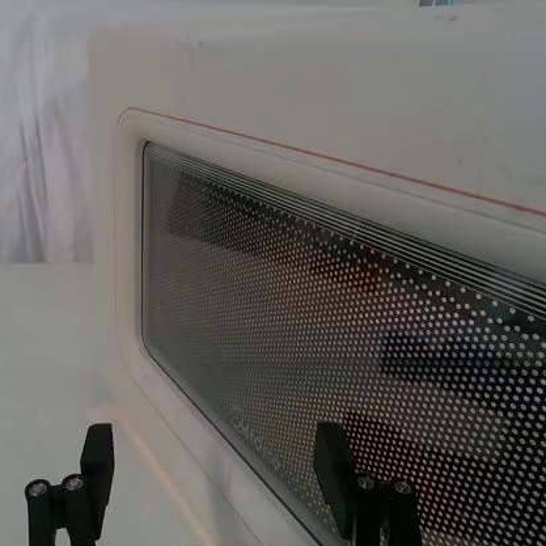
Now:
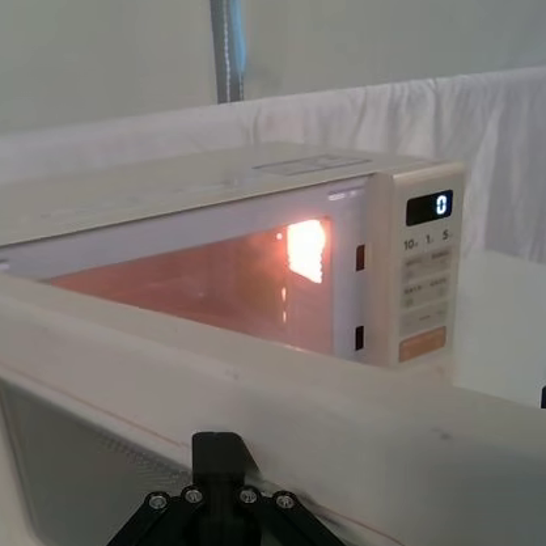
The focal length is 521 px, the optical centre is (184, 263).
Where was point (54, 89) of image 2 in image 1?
out of view
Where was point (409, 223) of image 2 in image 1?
out of view
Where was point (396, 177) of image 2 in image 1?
out of view
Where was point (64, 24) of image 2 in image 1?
out of view
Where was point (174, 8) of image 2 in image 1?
out of view
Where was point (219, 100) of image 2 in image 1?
hidden
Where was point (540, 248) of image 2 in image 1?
out of view
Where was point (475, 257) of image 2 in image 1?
out of view
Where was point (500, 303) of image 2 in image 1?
out of view
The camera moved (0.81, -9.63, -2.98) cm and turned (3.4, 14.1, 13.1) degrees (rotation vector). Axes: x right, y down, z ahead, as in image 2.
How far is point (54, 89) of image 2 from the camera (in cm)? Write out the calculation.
Match in image 1: out of view, so can't triangulate
Depth by eye: about 87.8 cm
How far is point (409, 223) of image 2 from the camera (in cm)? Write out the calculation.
Match in image 1: out of view, so can't triangulate
Depth by eye: about 42.8 cm
